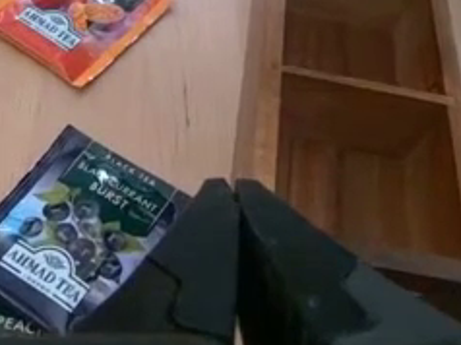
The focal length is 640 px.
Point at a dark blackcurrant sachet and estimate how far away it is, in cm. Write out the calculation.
Position in the image: (61, 245)
Opposite edges: (7, 302), (132, 164)
Size in the image = sqrt((132 - 7)**2 + (302 - 164)**2) = 186 px
Real size ~ 7.2 cm
Depth = focal length * real size / size in the image = 640 * 7.2 / 186 = 24.8 cm
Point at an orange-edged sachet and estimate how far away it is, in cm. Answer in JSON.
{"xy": [78, 12], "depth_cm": 30.5}
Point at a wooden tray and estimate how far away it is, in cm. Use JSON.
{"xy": [353, 140], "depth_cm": 26.2}
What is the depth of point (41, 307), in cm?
21.8
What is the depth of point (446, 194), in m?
0.224
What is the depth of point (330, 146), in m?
0.267
